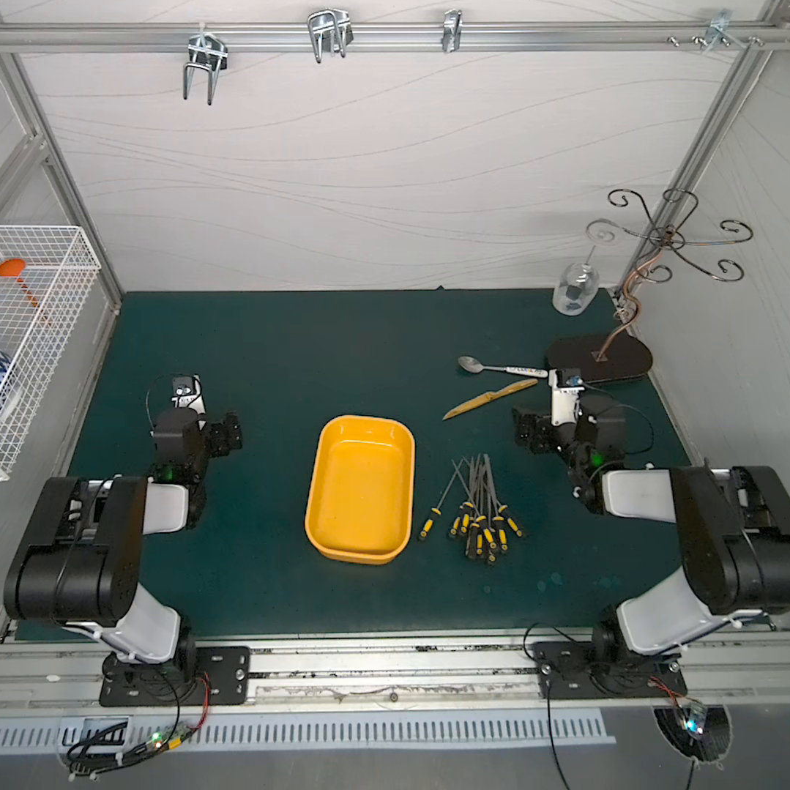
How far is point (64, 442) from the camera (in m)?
1.05
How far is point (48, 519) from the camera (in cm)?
48.6
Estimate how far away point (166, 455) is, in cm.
73.1
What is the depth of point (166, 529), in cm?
65.3
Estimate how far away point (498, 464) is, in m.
0.96
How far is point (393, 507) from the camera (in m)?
0.91
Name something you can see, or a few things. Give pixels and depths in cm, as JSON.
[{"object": "spoon with white cartoon handle", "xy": [464, 362], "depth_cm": 109.5}]
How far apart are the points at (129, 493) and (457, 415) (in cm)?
67.1
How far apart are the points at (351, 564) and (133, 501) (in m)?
0.44
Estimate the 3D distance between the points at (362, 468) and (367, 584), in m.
0.19
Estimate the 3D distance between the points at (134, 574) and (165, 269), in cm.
84.0
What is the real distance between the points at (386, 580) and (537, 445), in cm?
32.7
